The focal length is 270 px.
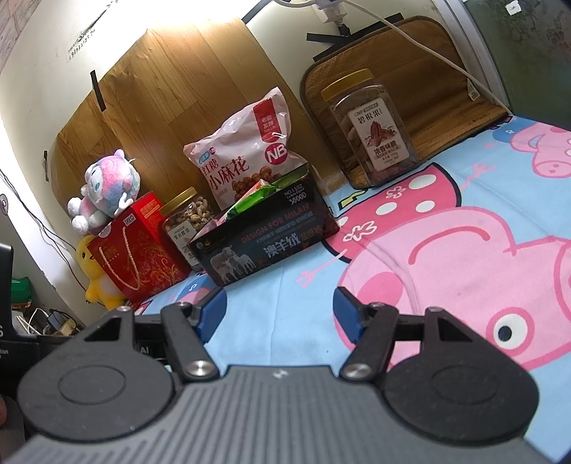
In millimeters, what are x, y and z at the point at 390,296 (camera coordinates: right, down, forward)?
(88, 53, 194)

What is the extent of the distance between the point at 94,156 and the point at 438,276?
784mm

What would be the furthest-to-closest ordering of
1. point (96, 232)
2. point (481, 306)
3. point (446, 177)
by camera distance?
point (96, 232) > point (446, 177) > point (481, 306)

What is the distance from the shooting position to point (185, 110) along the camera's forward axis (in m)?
0.518

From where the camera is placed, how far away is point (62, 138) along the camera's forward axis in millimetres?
559

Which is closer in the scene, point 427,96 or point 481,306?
point 481,306

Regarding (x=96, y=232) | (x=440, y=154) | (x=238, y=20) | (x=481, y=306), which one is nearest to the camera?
(x=481, y=306)

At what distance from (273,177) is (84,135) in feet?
1.824

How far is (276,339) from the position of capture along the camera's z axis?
0.228 metres

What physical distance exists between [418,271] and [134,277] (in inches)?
22.92

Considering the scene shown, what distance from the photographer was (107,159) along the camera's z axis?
0.520 meters

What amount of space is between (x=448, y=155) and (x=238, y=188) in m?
0.376

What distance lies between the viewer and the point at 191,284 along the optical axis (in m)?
0.489

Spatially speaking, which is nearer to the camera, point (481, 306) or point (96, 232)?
point (481, 306)

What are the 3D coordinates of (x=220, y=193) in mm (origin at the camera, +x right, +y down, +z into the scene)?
(-120, -73, 528)

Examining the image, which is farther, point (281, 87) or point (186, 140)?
point (186, 140)

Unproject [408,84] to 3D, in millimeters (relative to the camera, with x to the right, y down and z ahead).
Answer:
(261, -295, 435)

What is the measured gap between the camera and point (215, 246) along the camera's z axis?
0.366 metres

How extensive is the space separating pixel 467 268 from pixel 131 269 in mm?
620

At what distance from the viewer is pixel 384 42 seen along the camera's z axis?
1.325 feet

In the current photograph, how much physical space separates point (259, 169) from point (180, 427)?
472 mm

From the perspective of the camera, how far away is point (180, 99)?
19.99 inches

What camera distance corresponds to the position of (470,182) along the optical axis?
9.59 inches
